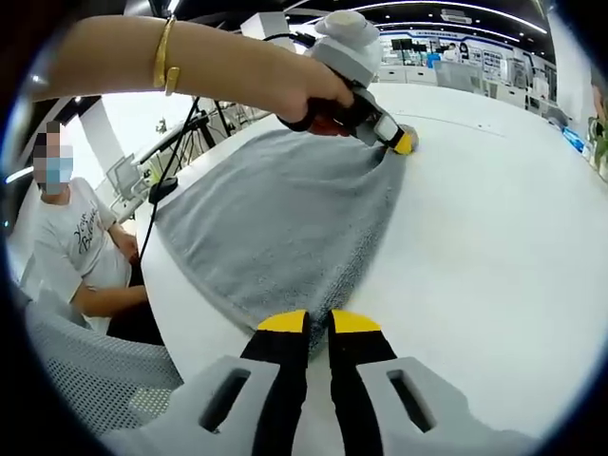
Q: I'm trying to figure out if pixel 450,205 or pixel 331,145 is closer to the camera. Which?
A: pixel 450,205
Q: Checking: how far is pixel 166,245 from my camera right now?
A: 24.4 cm
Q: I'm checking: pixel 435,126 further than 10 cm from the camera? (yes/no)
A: yes
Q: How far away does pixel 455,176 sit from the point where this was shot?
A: 20.1 cm
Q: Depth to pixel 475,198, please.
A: 16.8 cm
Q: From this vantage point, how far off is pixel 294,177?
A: 25.3 cm
